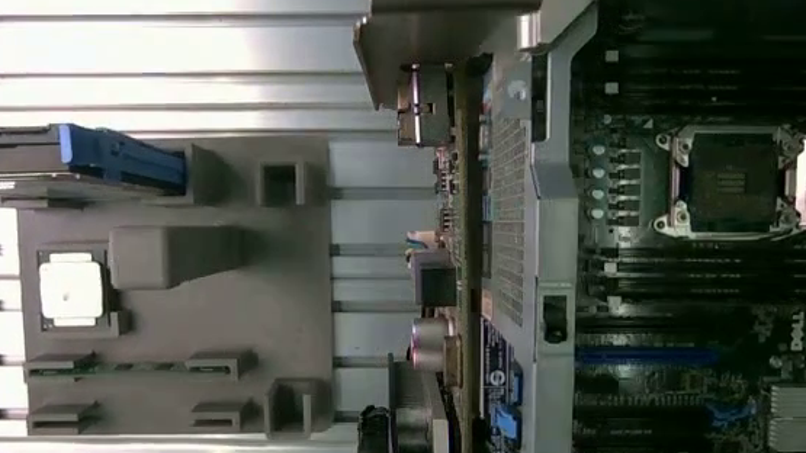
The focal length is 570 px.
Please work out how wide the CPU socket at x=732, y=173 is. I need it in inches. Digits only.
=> 3.3
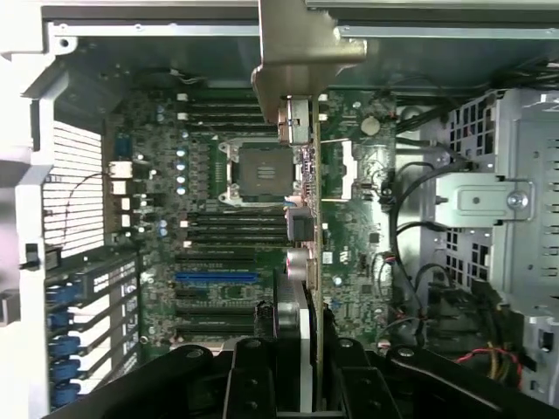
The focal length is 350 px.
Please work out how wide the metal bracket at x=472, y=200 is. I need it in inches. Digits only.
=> 1.9
